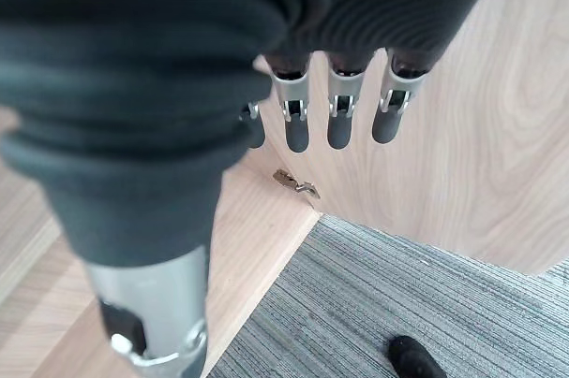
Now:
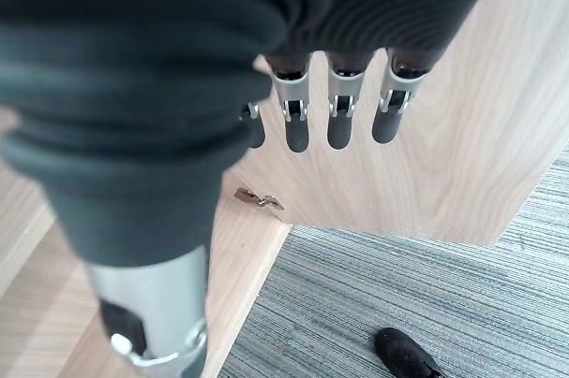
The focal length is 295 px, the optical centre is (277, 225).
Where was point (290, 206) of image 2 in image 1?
[326, 196]
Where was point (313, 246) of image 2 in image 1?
[341, 239]
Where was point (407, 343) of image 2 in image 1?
[422, 356]
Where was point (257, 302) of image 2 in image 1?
[276, 283]
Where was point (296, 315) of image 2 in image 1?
[313, 304]
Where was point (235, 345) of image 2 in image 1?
[250, 320]
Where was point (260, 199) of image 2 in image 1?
[298, 184]
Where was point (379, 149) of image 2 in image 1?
[447, 157]
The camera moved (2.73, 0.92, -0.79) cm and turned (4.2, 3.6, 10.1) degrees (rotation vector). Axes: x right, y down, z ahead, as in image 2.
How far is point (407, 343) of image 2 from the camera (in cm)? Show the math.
Match in image 1: (422, 356)
Lens distortion: small
Corrected for the turn = (422, 356) rotated by (-4.2, -3.6, -10.1) degrees = (426, 352)
Parallax in x = 426 − 407 = 19 px
Pixels from centre = 426 − 277 = 149 px
Depth = (focal length × move right − pixels from centre × move ahead) / parallax = (295 × 2.73 − 149 × (-0.79)) / 19 = (805.35 − (-117.71)) / 19 = 923.06 / 19 = 48.6 cm
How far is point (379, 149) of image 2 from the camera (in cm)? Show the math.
Match in image 1: (447, 157)
Lens distortion: small
Corrected for the turn = (447, 157) rotated by (-4.2, -3.6, -10.1) degrees = (409, 155)
Parallax in x = 409 − 379 = 30 px
Pixels from centre = 409 − 277 = 132 px
Depth = (focal length × move right − pixels from centre × move ahead) / parallax = (295 × 2.73 − 132 × (-0.79)) / 30 = (805.35 − (-104.28)) / 30 = 909.63 / 30 = 30.3 cm
